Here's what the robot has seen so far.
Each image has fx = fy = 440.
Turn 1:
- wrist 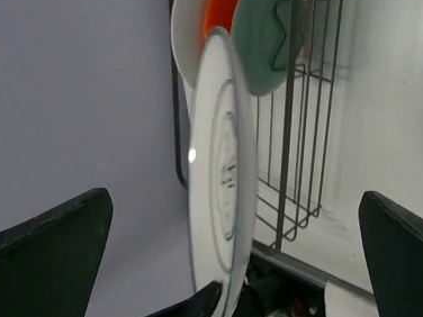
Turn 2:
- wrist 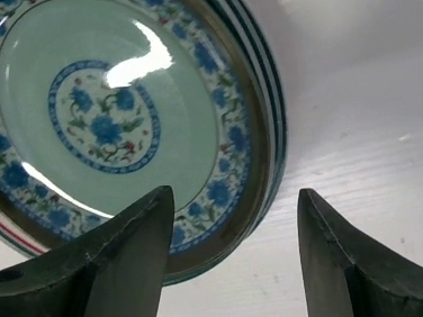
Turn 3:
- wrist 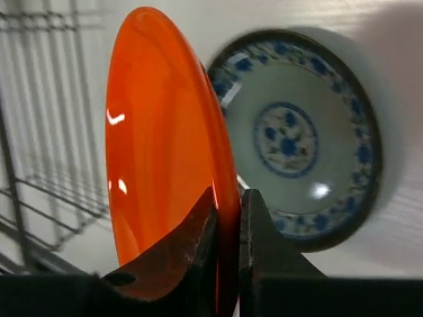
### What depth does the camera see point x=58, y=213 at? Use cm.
That's 59.1 cm.

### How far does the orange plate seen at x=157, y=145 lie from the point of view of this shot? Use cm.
Looks like 21.0 cm.

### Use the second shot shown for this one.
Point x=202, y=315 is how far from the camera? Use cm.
Close to 26.5 cm.

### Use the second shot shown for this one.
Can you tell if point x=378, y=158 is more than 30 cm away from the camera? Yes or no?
No.

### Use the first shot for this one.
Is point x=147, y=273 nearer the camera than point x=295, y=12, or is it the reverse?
Should be point x=295, y=12.

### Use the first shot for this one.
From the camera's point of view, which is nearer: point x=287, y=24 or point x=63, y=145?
I'd say point x=287, y=24.

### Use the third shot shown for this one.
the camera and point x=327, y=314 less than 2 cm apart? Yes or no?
No.

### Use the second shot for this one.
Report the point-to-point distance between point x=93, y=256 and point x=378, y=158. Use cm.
Somewhere around 13.4 cm.

